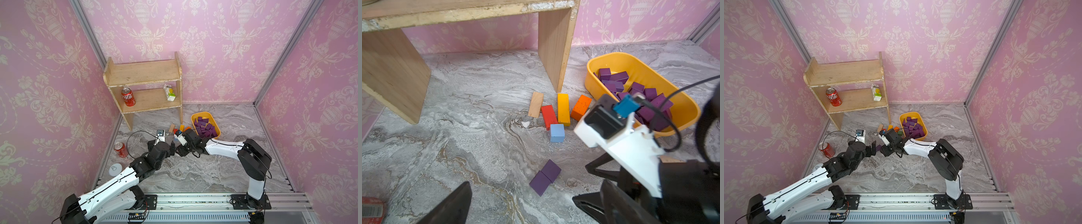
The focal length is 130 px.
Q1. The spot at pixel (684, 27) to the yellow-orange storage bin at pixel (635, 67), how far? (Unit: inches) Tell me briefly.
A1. About 17.3in apart.

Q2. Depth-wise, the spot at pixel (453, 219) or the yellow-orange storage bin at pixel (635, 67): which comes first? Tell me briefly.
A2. The spot at pixel (453, 219) is the nearer one.

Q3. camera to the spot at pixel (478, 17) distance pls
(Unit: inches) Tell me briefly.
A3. About 7.8in.

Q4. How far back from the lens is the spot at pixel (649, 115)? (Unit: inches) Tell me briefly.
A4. Approximately 12.2in.

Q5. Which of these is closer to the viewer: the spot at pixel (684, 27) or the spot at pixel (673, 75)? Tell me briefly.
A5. Should be the spot at pixel (673, 75).

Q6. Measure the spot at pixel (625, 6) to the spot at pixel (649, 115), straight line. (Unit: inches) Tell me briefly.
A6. About 16.0in apart.

